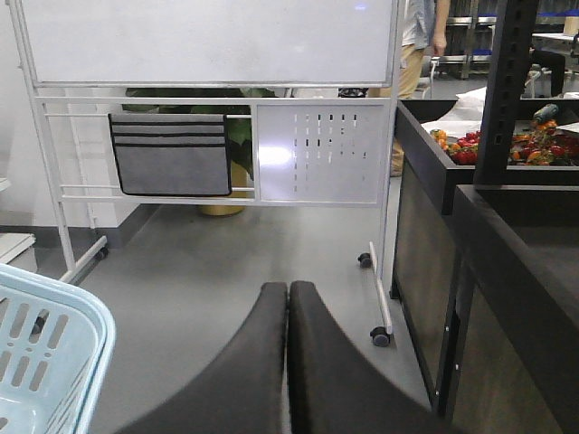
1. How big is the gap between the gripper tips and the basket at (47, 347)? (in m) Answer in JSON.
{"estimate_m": 0.366}
